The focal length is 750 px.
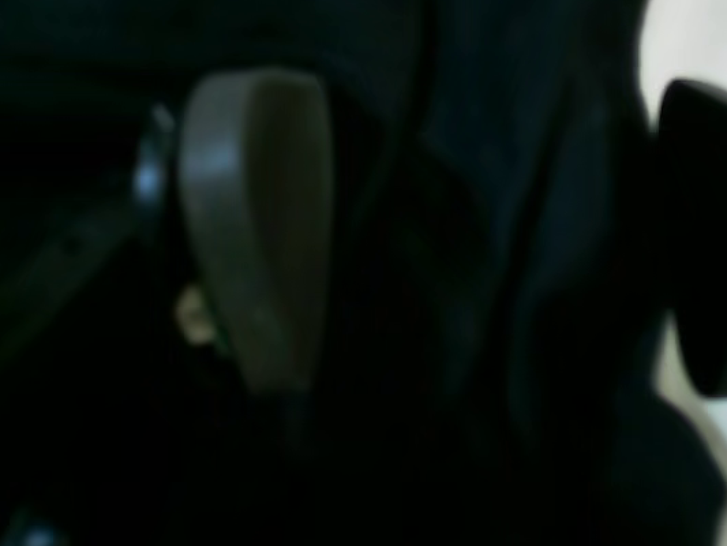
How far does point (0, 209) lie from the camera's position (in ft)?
0.45

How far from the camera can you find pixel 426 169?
0.12 meters

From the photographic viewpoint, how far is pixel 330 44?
0.12m

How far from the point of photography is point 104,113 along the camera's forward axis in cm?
12.9

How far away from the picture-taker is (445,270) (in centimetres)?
12.1

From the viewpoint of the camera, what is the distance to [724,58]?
121 millimetres

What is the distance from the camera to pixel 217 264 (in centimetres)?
8.6
